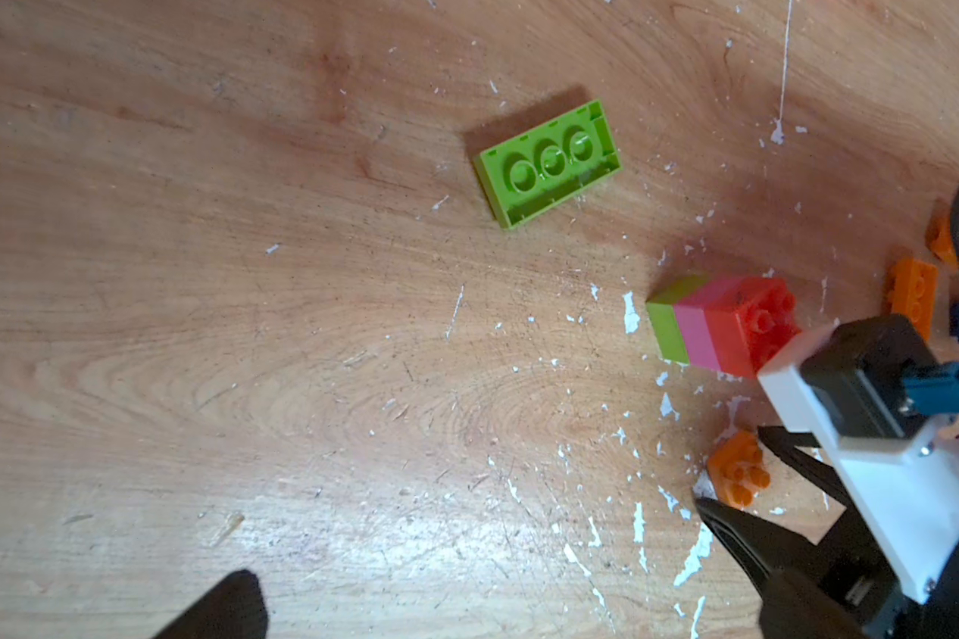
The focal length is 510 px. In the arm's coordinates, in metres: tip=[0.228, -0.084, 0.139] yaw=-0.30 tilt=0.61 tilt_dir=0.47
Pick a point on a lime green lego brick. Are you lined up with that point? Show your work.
Lime green lego brick: at (549, 163)
Where the gripper would land, going straight down: (372, 424)
Error right in the picture: about 0.077 m
Error up in the picture: about 0.102 m
Picture right, in the arm's axes = (cos(yaw), sin(yaw)) = (cos(-0.30), sin(-0.30)) = (0.955, -0.296)
Picture up, in the arm's axes = (-sin(yaw), cos(yaw)) = (0.296, 0.955)
Move = error right * picture right + error up * picture up = 0.077 * (0.955, -0.296) + 0.102 * (0.296, 0.955) = (0.104, 0.075) m
Target = tip + move = (0.228, -0.084) + (0.104, 0.075) = (0.332, -0.009) m
Distance to move = sqrt(0.104^2 + 0.075^2) = 0.128 m
Lined up (within 0.02 m)? 0.128 >= 0.02, so no
